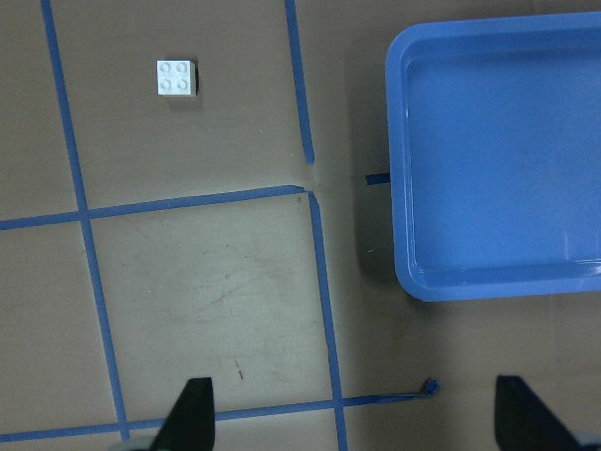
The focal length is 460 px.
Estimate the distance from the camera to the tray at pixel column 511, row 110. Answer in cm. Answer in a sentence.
The scene depth at the tray is 46.4 centimetres.
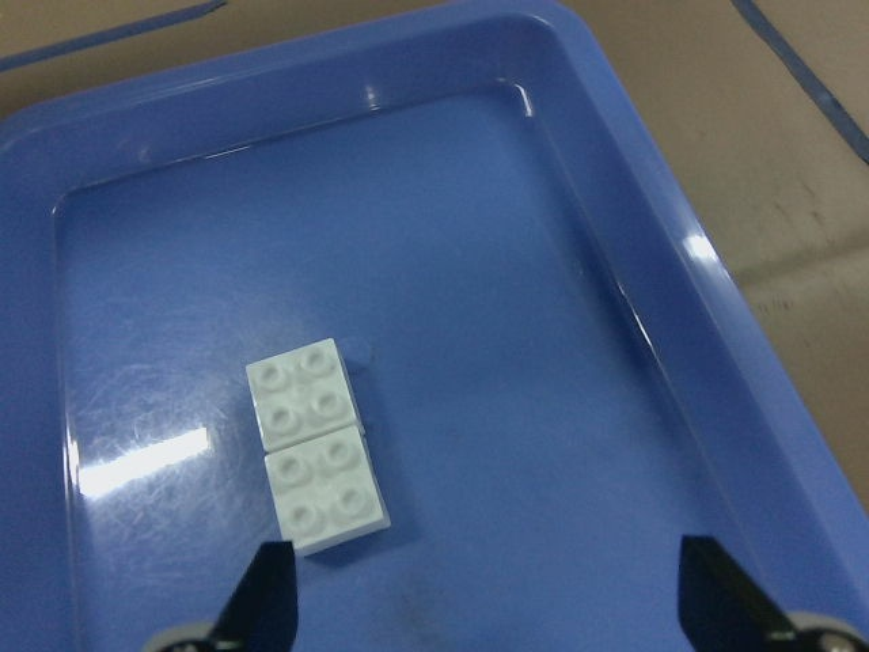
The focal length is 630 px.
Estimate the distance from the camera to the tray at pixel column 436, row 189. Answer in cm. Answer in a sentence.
The scene depth at the tray is 27.2 centimetres.
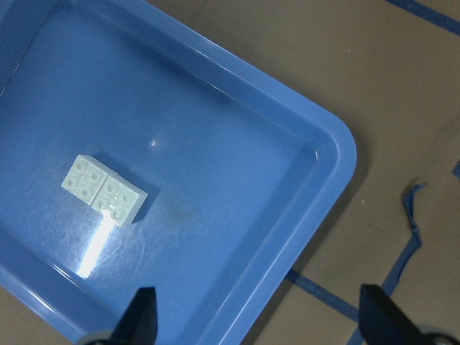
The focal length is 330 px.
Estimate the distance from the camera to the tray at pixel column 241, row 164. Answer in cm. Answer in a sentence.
The scene depth at the tray is 28.2 centimetres.
